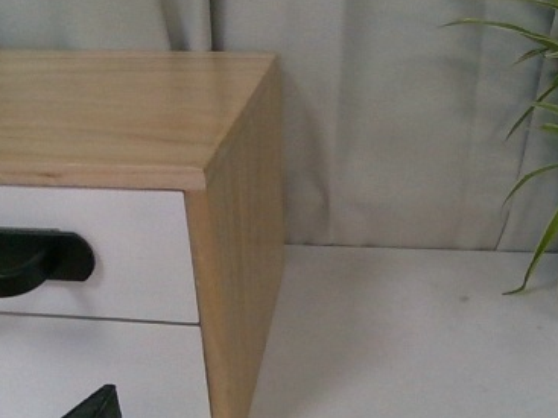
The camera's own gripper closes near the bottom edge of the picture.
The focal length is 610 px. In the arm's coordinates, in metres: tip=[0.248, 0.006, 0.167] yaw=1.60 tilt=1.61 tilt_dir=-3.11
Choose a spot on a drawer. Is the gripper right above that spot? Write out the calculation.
Drawer: pixel (131, 250)
Going straight down, the gripper lands: below the picture
Error right in the picture ≈ -0.100 m
Error up in the picture ≈ 0.199 m
Picture right, in the arm's axes = (cos(yaw), sin(yaw)) = (cos(1.60), sin(1.60)) = (-0.029, 1.000)
Picture up, in the arm's axes = (-sin(yaw), cos(yaw)) = (-1.000, -0.029)
Move = error right × picture right + error up × picture up = -0.100 × (-0.029, 1.000) + 0.199 × (-1.000, -0.029) = (-0.196, -0.106) m
Goal = tip + move = (0.248, 0.006) + (-0.196, -0.106) = (0.052, -0.100) m
Length of the move = √((-0.196)² + (-0.106)²) = 0.223 m
Lined up (within 0.02 m)? 0.223 ≥ 0.02, so no
